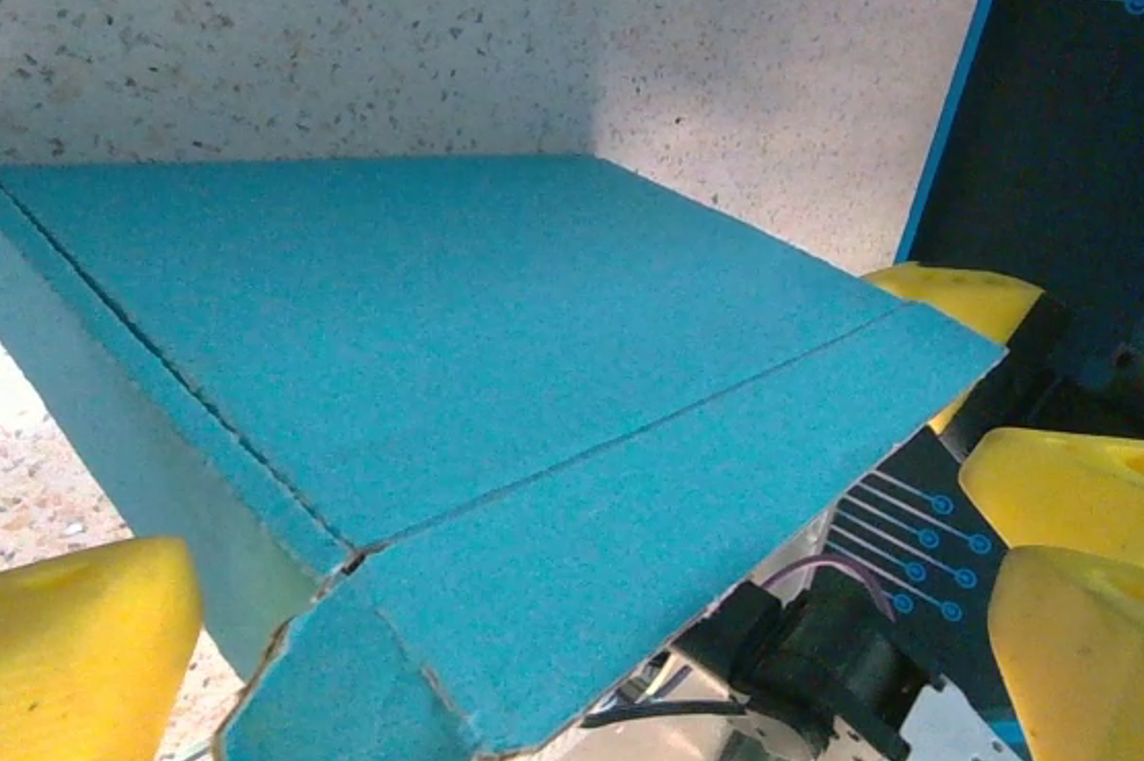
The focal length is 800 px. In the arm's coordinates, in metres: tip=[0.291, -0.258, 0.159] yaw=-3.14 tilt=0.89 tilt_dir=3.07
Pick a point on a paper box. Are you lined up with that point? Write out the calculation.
Paper box: at (457, 354)
Spot straight below the gripper: (492, 517)
Gap right in the image ≈ 0.024 m (measured in the arm's xy plane; from this camera angle, the point appears left of the landing spot)
Gap up in the image ≈ -0.003 m
Image right, in the arm's axes = (cos(yaw), sin(yaw)) = (cos(-3.14), sin(-3.14)) = (-1.000, -0.002)
Image up, in the arm's axes = (-sin(yaw), cos(yaw)) = (0.002, -1.000)
Move = gap right * image right + gap up * image up = 0.024 * (-1.000, -0.002) + (-0.003) * (0.002, -1.000) = (-0.024, 0.003) m
New position = tip + move = (0.291, -0.258) + (-0.024, 0.003) = (0.267, -0.255) m
Length of the move = sqrt((-0.024)^2 + 0.003^2) = 0.024 m
Lined up (within 0.02 m)? 0.024 >= 0.02, so no
